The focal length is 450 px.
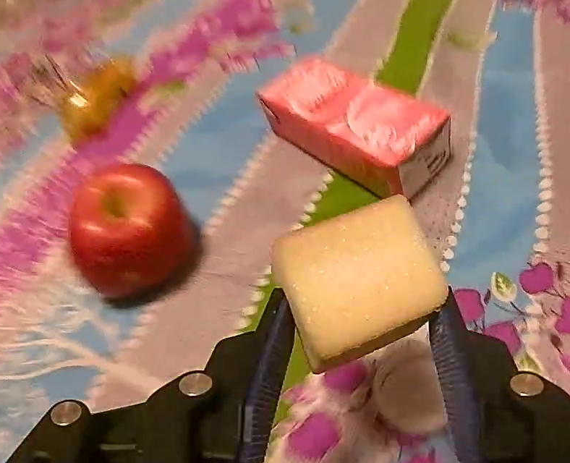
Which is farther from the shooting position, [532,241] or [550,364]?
[532,241]

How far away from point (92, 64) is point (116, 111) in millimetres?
146

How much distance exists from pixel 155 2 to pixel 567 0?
56.4cm

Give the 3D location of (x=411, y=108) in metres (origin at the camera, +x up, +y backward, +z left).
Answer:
(0.074, -0.252, -0.075)

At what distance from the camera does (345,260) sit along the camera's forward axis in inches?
4.50

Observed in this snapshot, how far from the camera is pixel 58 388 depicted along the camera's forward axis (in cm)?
22.4

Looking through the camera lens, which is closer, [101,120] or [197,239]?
[197,239]

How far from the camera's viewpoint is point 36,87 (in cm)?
50.2

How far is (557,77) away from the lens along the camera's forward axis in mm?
285

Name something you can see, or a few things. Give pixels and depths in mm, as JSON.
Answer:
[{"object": "crinkled yellow wrapper", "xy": [97, 99], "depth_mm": 375}, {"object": "pink carton", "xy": [357, 125], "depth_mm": 255}, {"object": "pale yellow sponge block", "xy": [357, 280], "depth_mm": 113}, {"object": "red apple", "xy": [128, 228], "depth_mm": 227}]

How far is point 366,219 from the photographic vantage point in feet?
0.387

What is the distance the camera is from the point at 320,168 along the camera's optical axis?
11.38 inches

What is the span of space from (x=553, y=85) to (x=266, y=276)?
254mm

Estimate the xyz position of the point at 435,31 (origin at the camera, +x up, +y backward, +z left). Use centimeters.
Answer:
(18.5, -36.5, -13.5)

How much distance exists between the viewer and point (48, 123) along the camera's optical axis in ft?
1.402

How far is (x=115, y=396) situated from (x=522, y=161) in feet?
0.891

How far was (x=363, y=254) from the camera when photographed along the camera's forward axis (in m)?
0.114

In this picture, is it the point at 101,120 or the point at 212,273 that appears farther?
the point at 101,120
